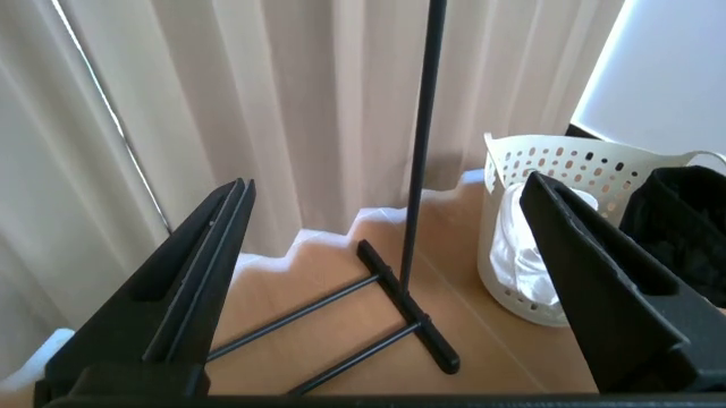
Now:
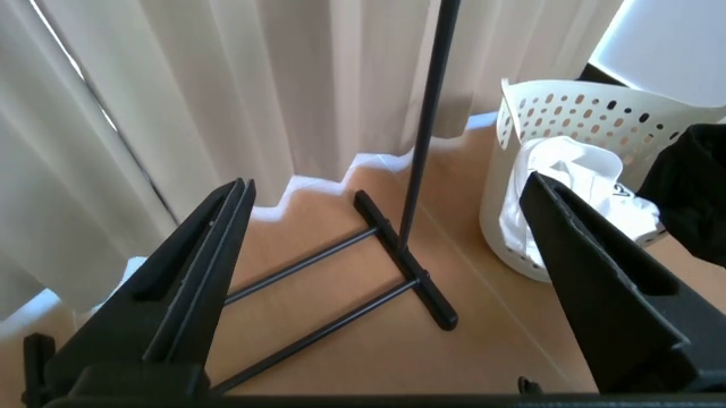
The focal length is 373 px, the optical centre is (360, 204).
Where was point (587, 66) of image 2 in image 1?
[569, 126]
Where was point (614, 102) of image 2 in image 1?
[591, 153]
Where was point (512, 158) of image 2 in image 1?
[498, 200]
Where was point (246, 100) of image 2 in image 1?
[260, 156]
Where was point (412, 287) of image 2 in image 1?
[413, 330]
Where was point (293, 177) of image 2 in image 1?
[301, 230]
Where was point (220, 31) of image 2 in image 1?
[240, 98]
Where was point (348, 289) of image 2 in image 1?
[352, 334]
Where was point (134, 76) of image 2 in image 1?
[166, 135]
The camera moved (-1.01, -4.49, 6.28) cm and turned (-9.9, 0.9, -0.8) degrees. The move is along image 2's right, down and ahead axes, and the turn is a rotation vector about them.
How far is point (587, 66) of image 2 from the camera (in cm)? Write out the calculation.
Match in image 1: (569, 126)
Lens distortion: small
With the camera's turn undone = (569, 126) rotated by (9.9, -0.9, 0.8) degrees = (574, 60)
Disparity in x = 574 - 587 = -13 px
Pixels from centre = 574 - 360 = 214 px
Depth = (focal length × move right - pixels from centre × move ahead) / disparity = (373 × (-1.01) - 214 × 6.28) / (-13) = (-376.73 - 1343.92) / (-13) = -1720.65 / (-13) = 132.4 cm
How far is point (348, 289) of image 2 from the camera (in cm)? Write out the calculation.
Match in image 1: (352, 334)
Lens distortion: small
With the camera's turn undone = (352, 334) rotated by (9.9, -0.9, 0.8) degrees = (345, 265)
Disparity in y = 265 - 289 = -24 px
Pixels from centre = 265 - 204 = 61 px
Depth = (focal length × move down - pixels from centre × move ahead) / disparity = (373 × (-4.49) - 61 × 6.28) / (-24) = (-1674.77 - 383.08) / (-24) = -2057.85 / (-24) = 85.7 cm
